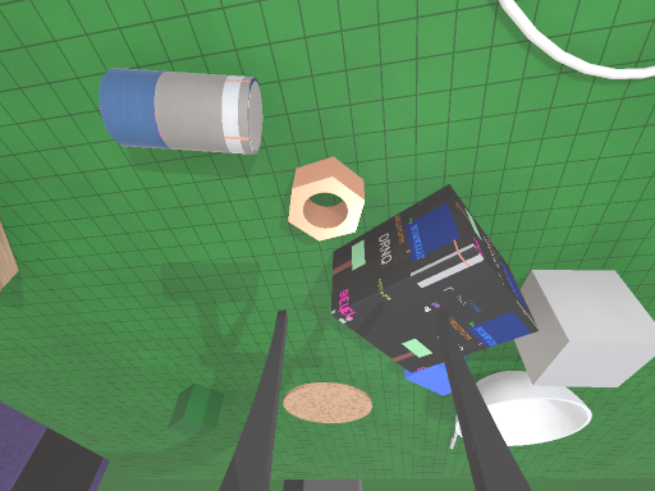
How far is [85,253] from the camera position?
249 millimetres

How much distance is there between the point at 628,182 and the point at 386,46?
0.156m

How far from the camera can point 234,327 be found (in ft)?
1.005

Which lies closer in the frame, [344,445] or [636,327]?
[636,327]

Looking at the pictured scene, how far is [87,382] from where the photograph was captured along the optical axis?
39.2 cm

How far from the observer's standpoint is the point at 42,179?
207 mm

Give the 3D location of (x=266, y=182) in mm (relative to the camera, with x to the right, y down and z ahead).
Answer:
(-35, -37, 202)

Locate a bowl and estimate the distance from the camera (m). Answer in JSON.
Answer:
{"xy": [530, 413], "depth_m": 0.366}

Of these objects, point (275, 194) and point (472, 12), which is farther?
point (275, 194)

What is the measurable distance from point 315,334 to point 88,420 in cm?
38.2

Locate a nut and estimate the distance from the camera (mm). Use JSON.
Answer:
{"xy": [323, 216], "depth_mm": 205}

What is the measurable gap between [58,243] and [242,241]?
130 millimetres

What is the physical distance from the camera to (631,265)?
23.7 cm

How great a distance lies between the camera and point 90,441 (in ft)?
1.744

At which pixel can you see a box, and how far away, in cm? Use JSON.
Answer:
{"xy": [426, 279], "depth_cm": 17.5}

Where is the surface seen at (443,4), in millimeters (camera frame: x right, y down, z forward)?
(47, -97, 141)

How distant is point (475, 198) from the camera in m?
0.205

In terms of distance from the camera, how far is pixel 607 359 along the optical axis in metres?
0.215

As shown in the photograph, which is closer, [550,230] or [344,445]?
[550,230]

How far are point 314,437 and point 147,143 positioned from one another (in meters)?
0.458

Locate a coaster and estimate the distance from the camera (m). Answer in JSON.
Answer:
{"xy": [328, 403], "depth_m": 0.397}

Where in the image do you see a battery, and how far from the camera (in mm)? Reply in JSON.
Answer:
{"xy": [182, 110], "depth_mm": 143}

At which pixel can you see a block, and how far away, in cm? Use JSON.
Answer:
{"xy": [583, 329], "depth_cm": 20.8}
